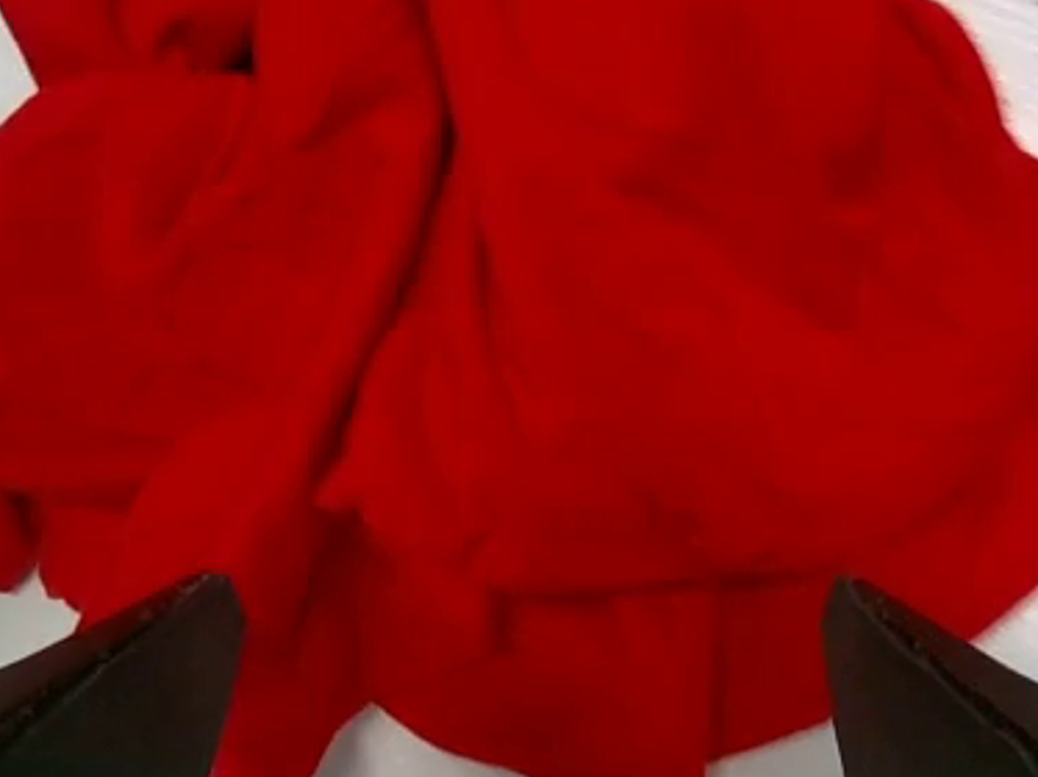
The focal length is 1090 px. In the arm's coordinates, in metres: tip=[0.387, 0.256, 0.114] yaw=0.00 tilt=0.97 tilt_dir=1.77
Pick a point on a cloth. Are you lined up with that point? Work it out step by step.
Cloth: pixel (492, 248)
Going straight down, the gripper lands at: (647, 579)
Gap right in the picture ≈ -0.023 m
Gap up in the picture ≈ 0.063 m
Picture right, in the arm's axes = (cos(yaw), sin(yaw)) = (cos(0.00), sin(0.00)) = (1.000, 0.000)
Picture up, in the arm's axes = (-sin(yaw), cos(yaw)) = (0.000, 1.000)
Move = gap right · picture right + gap up · picture up = -0.023 · (1.000, 0.000) + 0.063 · (0.000, 1.000) = (-0.023, 0.063) m
New position = tip + move = (0.387, 0.256) + (-0.023, 0.063) = (0.364, 0.319) m
Length of the move = √((-0.023)² + 0.063²) = 0.067 m
Lined up (within 0.02 m)? 0.067 ≥ 0.02, so no
